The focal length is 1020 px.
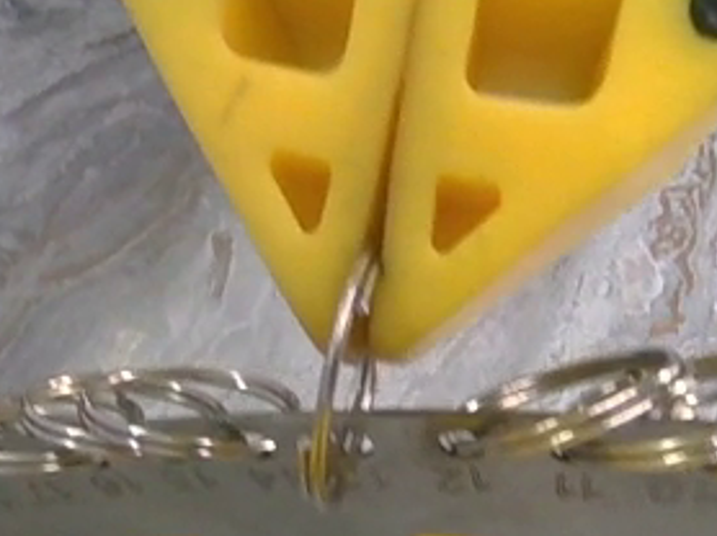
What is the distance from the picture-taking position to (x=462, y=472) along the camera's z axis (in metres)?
0.092

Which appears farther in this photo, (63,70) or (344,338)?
(63,70)

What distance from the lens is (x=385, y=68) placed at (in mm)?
76

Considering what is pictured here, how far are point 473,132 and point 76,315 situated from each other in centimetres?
20.6

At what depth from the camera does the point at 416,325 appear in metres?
0.081

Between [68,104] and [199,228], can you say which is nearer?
[199,228]

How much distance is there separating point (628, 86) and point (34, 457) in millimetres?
64

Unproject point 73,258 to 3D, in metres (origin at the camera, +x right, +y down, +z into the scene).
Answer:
(-0.079, -0.003, 0.276)

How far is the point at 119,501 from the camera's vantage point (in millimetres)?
100

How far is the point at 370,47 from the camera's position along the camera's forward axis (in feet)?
0.251

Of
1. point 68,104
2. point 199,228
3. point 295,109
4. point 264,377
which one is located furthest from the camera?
point 68,104

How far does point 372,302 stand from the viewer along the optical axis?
0.081m

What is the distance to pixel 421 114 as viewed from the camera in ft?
0.250

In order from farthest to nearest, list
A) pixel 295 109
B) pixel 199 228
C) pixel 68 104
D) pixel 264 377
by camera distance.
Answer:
pixel 68 104 → pixel 199 228 → pixel 264 377 → pixel 295 109

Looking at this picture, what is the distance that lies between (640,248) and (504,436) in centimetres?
19.3

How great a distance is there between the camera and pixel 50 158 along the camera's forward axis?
0.302m

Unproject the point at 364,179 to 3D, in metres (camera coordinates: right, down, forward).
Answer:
(0.000, -0.007, 0.078)

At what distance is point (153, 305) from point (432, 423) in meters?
0.186

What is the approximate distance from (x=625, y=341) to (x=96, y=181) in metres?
0.155

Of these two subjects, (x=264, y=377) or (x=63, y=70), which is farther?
(x=63, y=70)

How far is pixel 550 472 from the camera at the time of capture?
0.091 metres

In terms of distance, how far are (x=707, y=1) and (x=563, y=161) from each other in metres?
0.015

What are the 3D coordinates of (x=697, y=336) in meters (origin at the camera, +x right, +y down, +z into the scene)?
(0.082, 0.016, 0.252)
